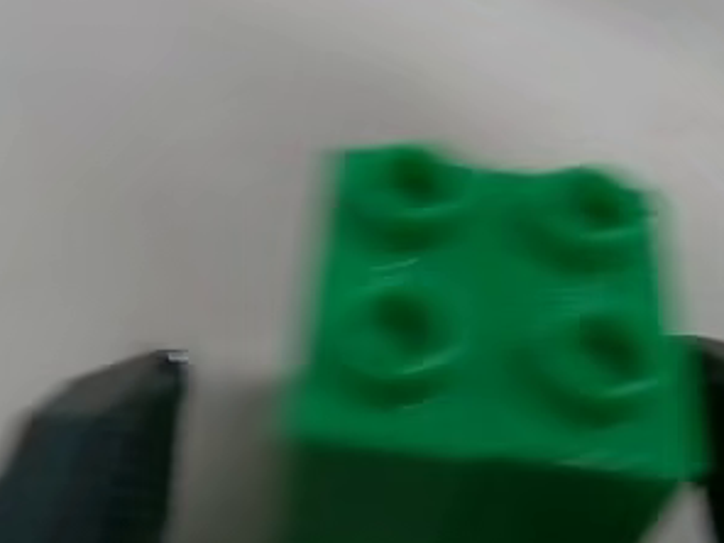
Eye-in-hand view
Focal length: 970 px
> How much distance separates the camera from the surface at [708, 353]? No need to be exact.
approx. 0.10 m
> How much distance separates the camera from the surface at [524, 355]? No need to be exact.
approx. 0.08 m
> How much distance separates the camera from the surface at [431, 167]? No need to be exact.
approx. 0.09 m
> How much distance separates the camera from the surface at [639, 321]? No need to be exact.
approx. 0.08 m
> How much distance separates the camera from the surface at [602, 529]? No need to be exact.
approx. 0.08 m
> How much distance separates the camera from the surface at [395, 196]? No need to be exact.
approx. 0.09 m
